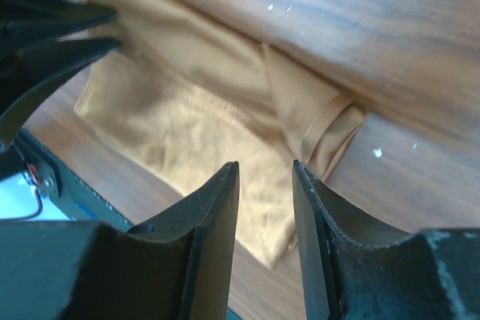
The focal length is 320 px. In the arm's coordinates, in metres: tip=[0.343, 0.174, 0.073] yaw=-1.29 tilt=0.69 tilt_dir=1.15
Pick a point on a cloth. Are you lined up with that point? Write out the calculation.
Cloth: pixel (193, 95)
Going straight down, the gripper lands at: (303, 134)
Error right in the picture: about -0.106 m
Error up in the picture: about -0.005 m (as if seen from straight overhead; perspective puts the point's pixel above the landing spot)
Picture right, in the arm's axes = (cos(yaw), sin(yaw)) = (cos(-1.29), sin(-1.29)) = (0.277, -0.961)
Picture up, in the arm's axes = (-sin(yaw), cos(yaw)) = (0.961, 0.277)
Move = error right * picture right + error up * picture up = -0.106 * (0.277, -0.961) + (-0.005) * (0.961, 0.277) = (-0.034, 0.100) m
New position = tip + move = (0.343, 0.174) + (-0.034, 0.100) = (0.309, 0.274) m
Length of the move = sqrt((-0.034)^2 + 0.100^2) = 0.106 m
Lined up (within 0.02 m)? 0.106 >= 0.02, so no
